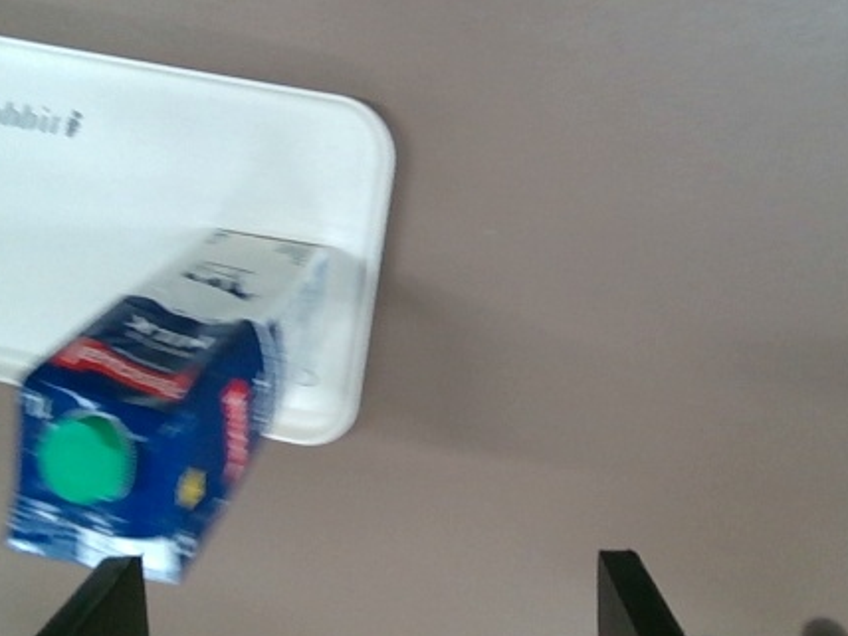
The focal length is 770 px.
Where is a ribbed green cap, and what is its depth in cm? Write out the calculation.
Location: (86, 450)
Opposite edges: (38, 459), (135, 459)
Size in the image = 135 - 38 = 97 px
True size ≈ 3.6 cm
Depth = focal length × true size / size in the image = 770 × 3.6 / 97 = 28.6 cm
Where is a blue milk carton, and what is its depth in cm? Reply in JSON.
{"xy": [147, 413], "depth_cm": 28.1}
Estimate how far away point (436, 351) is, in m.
0.472
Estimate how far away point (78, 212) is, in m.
0.469
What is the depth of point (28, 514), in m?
0.290
